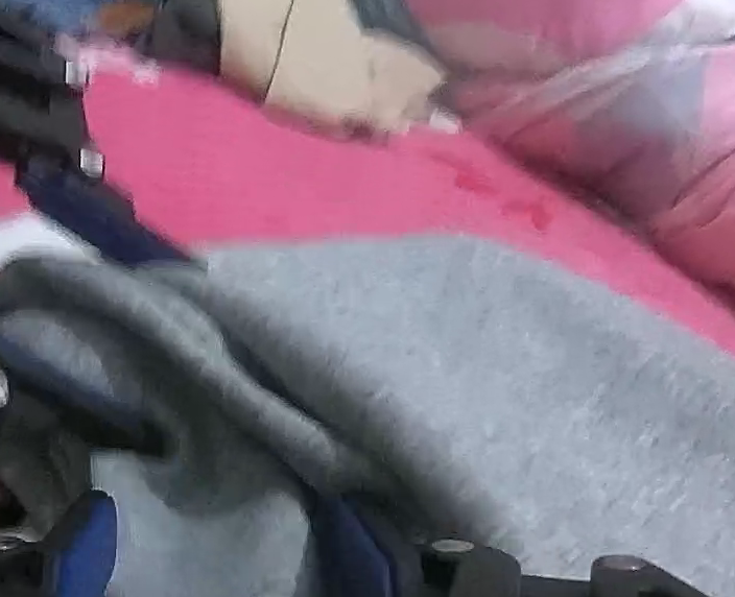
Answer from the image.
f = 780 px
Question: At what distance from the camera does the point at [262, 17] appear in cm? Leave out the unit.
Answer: 59.4

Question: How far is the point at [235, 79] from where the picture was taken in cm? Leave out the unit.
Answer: 58.0

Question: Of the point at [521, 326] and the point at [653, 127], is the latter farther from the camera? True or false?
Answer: true

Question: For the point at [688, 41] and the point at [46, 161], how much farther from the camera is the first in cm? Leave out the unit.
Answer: 51.3

